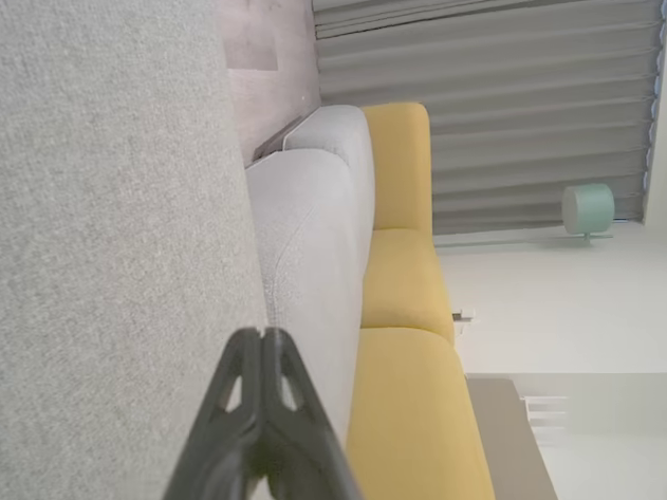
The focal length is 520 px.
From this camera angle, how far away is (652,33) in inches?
134.46

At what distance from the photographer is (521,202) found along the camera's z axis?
12.390 feet

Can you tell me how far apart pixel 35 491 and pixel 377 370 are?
1421 millimetres

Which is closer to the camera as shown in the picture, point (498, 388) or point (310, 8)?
point (498, 388)

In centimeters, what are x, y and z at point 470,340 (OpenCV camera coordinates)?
(58.5, 39.6, 230.3)

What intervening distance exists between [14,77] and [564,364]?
2.208 meters

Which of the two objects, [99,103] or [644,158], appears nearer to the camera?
[99,103]

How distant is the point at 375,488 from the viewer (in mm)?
1042

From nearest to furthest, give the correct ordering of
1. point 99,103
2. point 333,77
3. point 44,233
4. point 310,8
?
point 44,233
point 99,103
point 310,8
point 333,77

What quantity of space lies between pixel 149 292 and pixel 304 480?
0.552 ft

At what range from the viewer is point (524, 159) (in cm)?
368.7

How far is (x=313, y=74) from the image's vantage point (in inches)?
131.60

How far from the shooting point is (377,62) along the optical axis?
11.716ft

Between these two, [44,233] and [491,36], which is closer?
[44,233]

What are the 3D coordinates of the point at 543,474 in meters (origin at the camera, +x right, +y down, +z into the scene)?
(0.604, 0.647, 1.517)

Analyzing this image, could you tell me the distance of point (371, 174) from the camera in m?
2.510

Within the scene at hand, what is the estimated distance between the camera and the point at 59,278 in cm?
16.0

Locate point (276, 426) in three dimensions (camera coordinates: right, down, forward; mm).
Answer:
(-8, 26, 74)

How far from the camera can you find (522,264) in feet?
10.345

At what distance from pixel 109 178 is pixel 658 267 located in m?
3.296

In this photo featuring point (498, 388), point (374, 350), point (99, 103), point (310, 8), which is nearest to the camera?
point (99, 103)

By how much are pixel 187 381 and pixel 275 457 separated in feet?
0.603

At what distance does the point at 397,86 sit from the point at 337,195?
101.60 inches
